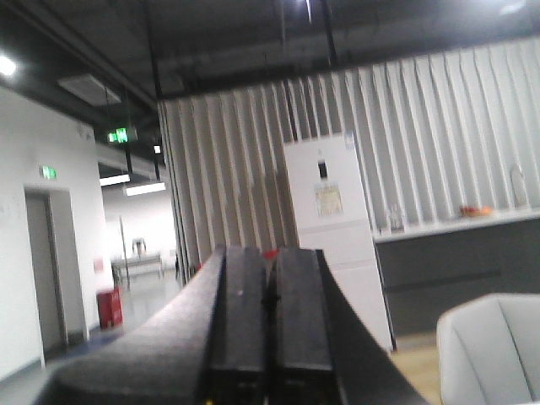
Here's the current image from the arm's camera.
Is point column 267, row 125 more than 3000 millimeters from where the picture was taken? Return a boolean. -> true
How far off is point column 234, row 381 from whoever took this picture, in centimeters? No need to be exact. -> 8 centimeters
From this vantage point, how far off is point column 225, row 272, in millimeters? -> 113 millimeters
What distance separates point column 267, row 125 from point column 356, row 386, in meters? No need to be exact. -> 4.39 meters
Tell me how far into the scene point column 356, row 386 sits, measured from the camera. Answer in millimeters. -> 79 millimeters
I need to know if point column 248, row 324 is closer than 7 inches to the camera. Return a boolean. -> true
